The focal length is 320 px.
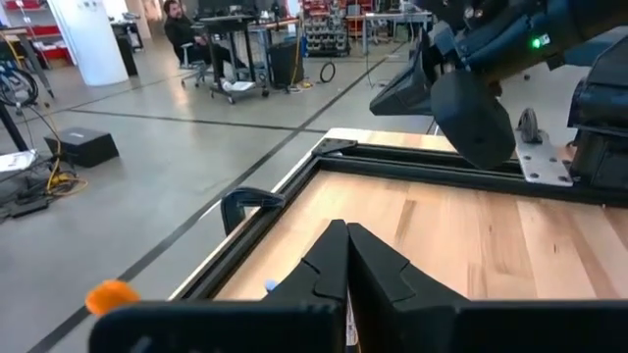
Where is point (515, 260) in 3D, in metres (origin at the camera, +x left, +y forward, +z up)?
(-0.195, 0.310, -0.080)

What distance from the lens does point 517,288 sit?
0.28m

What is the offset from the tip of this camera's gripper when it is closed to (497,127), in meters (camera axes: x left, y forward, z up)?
(-0.101, 0.085, 0.051)

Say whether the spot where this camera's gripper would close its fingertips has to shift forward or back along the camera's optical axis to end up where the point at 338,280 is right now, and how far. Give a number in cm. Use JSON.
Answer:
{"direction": "back", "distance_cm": 4.4}

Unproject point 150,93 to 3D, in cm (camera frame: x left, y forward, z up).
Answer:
(244.3, 463.9, 126.1)

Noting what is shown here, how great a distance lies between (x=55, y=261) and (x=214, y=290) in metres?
1.91

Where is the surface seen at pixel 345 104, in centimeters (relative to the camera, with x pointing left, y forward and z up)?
(-32.7, 358.7, 84.6)

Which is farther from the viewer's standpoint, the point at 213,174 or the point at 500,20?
the point at 213,174

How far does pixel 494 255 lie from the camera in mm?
317

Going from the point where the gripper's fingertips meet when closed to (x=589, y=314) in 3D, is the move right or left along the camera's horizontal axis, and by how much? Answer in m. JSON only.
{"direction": "right", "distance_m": 0.020}

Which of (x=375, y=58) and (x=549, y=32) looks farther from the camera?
(x=375, y=58)

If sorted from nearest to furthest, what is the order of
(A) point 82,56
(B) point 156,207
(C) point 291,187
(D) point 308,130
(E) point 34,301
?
(C) point 291,187, (E) point 34,301, (B) point 156,207, (D) point 308,130, (A) point 82,56

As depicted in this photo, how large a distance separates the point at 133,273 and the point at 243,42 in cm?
353.6

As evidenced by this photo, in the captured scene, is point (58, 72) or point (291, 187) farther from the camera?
point (58, 72)

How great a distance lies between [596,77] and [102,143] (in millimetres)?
3201

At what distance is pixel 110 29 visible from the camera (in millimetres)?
4862

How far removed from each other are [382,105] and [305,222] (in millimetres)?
169

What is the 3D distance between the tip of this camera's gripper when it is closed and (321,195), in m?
0.33

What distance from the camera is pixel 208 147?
284.0cm

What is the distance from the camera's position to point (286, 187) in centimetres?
43.6

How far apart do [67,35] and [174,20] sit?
80.30 inches

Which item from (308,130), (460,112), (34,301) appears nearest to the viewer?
(460,112)

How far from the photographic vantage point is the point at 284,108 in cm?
365.3

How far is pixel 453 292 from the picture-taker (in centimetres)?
6.1

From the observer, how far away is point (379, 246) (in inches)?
3.34

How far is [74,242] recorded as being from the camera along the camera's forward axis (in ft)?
5.88

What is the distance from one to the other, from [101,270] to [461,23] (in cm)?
189.5
